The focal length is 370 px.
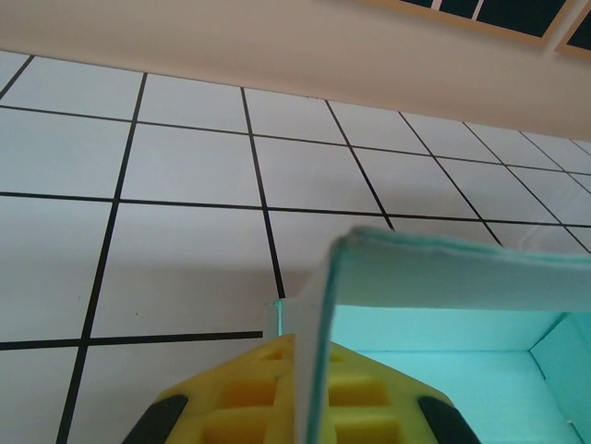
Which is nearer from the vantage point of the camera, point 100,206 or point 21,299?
point 21,299

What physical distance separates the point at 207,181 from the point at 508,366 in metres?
0.233

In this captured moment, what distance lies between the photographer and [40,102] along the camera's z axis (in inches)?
11.58

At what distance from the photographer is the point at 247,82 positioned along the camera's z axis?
41.7cm

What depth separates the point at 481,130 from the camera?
0.484 metres

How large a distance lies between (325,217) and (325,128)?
14.2cm

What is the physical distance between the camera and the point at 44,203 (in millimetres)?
222

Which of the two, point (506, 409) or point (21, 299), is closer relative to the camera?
point (21, 299)

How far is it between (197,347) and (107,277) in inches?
2.50

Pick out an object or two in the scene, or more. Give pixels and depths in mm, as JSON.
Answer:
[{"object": "paper box", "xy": [443, 370], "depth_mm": 204}]

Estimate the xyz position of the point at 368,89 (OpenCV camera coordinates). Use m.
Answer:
(0.096, -0.172, 0.465)

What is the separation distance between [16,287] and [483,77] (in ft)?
1.792

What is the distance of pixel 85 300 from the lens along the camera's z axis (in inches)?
7.23

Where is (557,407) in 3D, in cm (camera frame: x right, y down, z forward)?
(14.8, 10.3, 20.4)

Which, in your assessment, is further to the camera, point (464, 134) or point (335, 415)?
point (464, 134)

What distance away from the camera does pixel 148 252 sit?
0.214m

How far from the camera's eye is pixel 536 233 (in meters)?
0.333

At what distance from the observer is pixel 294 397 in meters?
0.065
